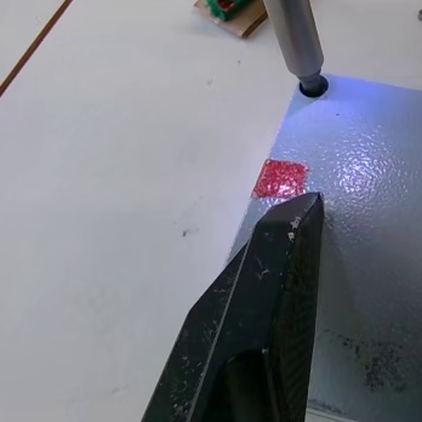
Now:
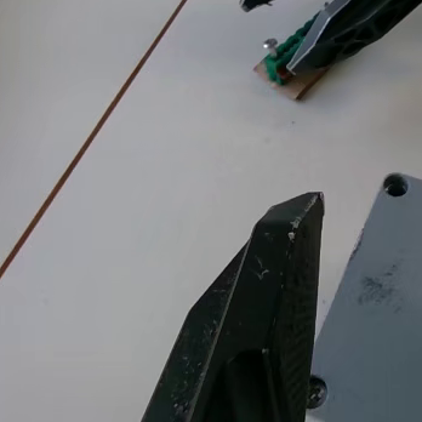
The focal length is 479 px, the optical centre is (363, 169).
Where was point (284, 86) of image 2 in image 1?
[228, 22]
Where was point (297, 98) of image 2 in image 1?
[243, 36]
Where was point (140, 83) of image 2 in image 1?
[64, 23]
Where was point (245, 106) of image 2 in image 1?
[184, 45]
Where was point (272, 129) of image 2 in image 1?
[214, 69]
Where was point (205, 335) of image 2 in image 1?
on the gripper
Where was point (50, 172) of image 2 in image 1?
out of view
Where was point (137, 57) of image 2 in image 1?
out of view
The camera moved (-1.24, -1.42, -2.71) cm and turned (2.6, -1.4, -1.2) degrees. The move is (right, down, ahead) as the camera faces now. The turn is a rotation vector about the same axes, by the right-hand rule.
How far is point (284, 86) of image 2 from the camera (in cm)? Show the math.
Same point in image 1: (228, 22)
Lens distortion: small
Without the rotation = (228, 22) rotated by (-2.6, 1.4, 1.2) degrees = (245, 44)
Disparity in y = 44 − 86 = -42 px
Pixels from centre = 44 − 169 = -125 px
Depth = (focal length × move down − pixels from centre × move ahead) ÷ disparity = (479 × (-1.42) − (-125) × (-2.71)) ÷ (-42) = (-680.18 − 338.75) ÷ (-42) = -1018.93 ÷ (-42) = 24.3 cm
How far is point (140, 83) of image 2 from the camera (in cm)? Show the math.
Same point in image 1: (64, 23)
Lens distortion: too large to triangulate
Depth ≈ 24.5 cm
